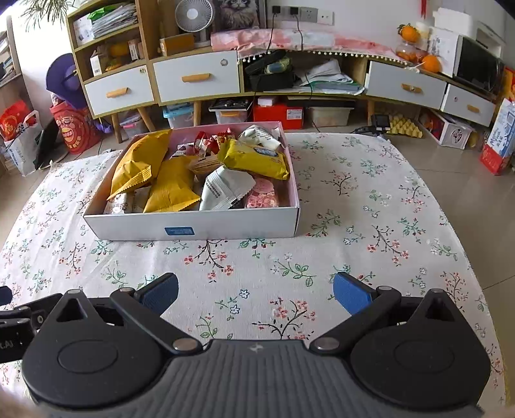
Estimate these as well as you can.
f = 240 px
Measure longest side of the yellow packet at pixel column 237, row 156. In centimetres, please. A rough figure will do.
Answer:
8cm
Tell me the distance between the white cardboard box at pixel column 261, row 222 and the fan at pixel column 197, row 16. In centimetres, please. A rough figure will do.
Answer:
104cm
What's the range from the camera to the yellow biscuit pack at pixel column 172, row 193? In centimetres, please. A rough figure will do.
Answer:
26cm
